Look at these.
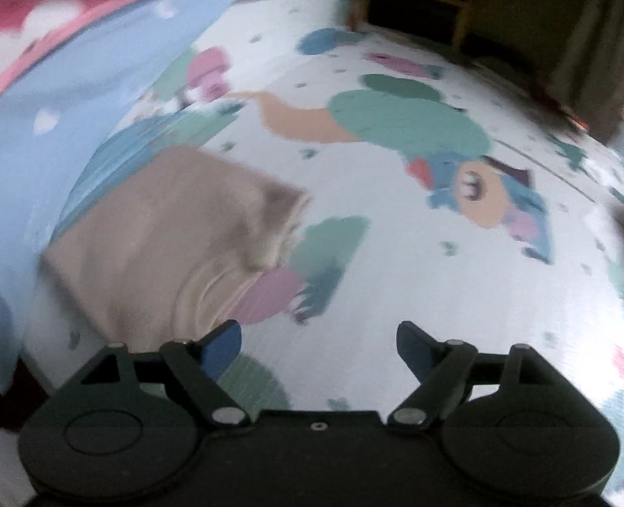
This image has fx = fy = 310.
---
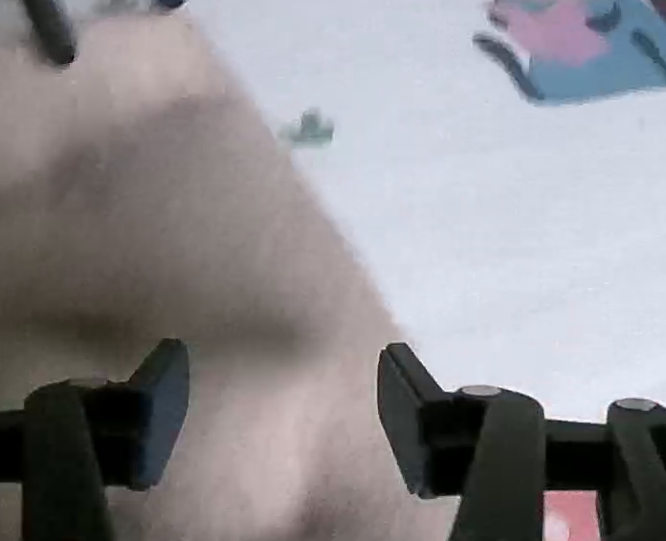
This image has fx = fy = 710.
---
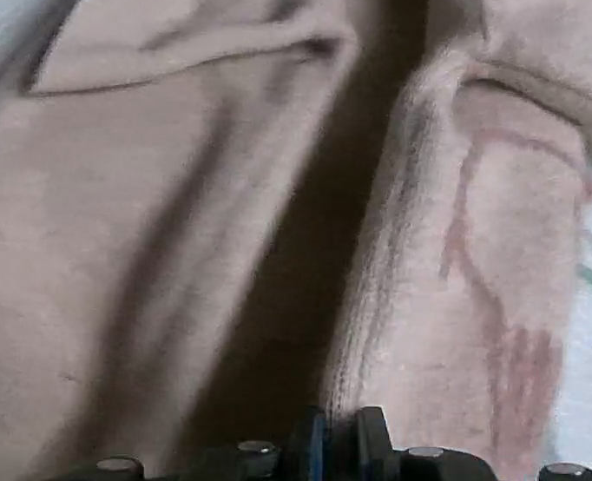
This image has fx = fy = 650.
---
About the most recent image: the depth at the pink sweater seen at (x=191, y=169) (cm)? 23.8 centimetres.
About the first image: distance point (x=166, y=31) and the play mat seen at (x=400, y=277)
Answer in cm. 50.3 centimetres.
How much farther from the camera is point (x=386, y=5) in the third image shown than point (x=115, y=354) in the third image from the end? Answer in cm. 23.0 centimetres.
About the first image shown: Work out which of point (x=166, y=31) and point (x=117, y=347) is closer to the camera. Point (x=117, y=347).
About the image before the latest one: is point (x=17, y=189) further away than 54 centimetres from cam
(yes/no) No.
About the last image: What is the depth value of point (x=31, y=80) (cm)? 24.7 centimetres.
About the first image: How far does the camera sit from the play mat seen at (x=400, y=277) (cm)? 34.4 centimetres.
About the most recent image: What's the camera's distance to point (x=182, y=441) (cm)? 19.1 centimetres.
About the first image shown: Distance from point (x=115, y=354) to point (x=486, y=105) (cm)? 89.4 centimetres.
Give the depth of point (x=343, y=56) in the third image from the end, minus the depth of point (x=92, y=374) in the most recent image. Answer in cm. 53.0 centimetres.
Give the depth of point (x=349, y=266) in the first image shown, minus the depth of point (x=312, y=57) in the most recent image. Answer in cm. 7.5 centimetres.
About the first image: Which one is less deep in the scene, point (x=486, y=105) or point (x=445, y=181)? Point (x=445, y=181).
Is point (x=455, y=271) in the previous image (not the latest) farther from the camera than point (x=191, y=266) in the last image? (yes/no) Yes.
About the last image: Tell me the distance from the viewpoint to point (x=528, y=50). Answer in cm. 22.7 centimetres.
